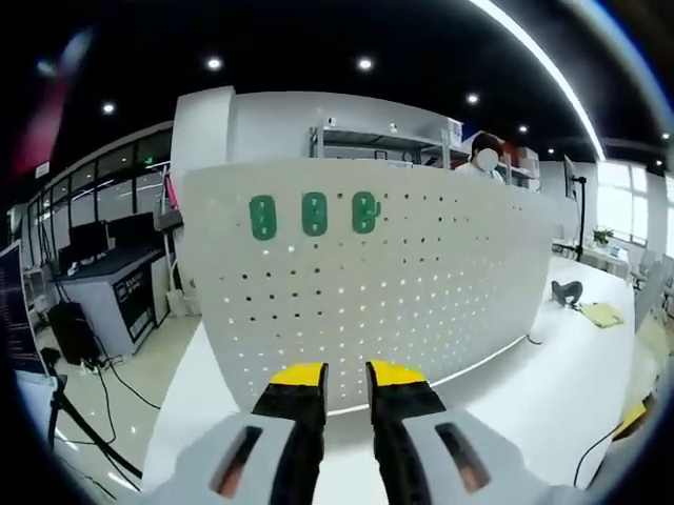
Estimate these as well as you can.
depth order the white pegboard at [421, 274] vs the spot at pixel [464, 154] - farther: The spot at pixel [464, 154]
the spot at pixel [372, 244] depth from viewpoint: 0.24 meters
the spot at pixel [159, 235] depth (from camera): 1.88 meters
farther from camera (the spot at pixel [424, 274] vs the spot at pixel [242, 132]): The spot at pixel [242, 132]
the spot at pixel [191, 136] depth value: 1.75 meters
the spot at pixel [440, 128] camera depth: 2.27 meters
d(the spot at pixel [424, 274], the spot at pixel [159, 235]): 2.71 meters
